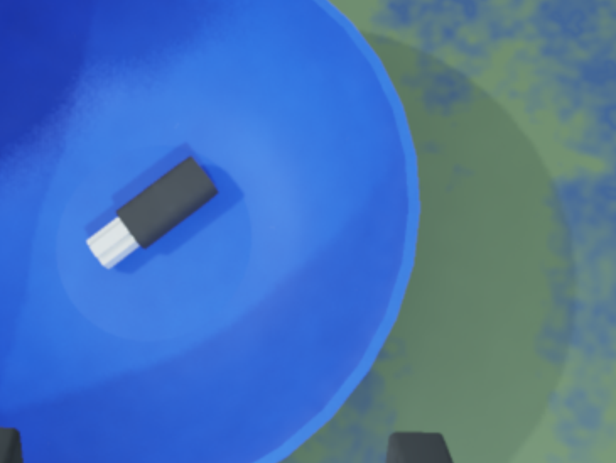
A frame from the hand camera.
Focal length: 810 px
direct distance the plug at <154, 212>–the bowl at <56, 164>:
5 cm
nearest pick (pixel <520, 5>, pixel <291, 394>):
pixel <291, 394>
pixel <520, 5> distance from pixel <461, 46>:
3 cm
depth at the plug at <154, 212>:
29 cm
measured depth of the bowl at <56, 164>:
31 cm
